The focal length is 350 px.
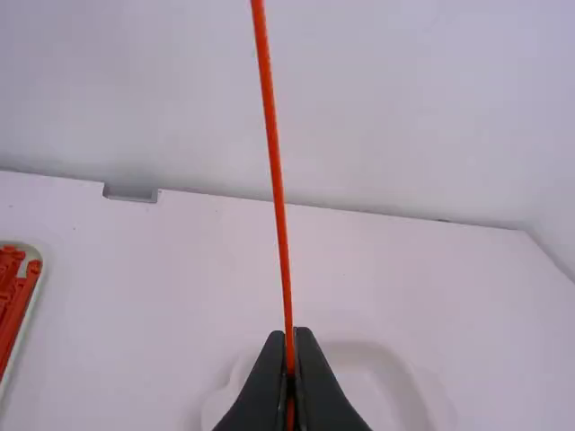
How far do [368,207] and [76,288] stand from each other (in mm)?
465

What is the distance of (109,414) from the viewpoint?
271 millimetres

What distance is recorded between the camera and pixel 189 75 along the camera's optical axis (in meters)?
0.41

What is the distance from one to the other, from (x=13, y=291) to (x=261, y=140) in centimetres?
32.4

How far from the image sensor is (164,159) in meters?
0.47

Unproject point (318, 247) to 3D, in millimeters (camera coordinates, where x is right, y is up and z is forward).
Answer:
(42, -39, 501)

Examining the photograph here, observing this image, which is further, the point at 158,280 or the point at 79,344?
the point at 158,280

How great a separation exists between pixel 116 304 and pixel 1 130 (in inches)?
10.00

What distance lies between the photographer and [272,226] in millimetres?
502

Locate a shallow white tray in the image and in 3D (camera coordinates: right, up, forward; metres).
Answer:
(359, 355), at (0.074, -0.141, 0.366)

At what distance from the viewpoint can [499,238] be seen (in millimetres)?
709

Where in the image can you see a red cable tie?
(274, 180)

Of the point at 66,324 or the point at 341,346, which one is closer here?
the point at 66,324

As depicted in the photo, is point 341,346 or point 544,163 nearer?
point 341,346

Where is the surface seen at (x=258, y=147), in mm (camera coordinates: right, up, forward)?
(-43, 101, 495)

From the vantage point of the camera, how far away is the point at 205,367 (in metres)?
0.32

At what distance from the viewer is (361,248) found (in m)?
0.53

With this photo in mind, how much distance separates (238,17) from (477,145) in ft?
1.45

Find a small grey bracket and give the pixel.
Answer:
[130, 192]

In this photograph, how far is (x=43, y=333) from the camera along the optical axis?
298 millimetres
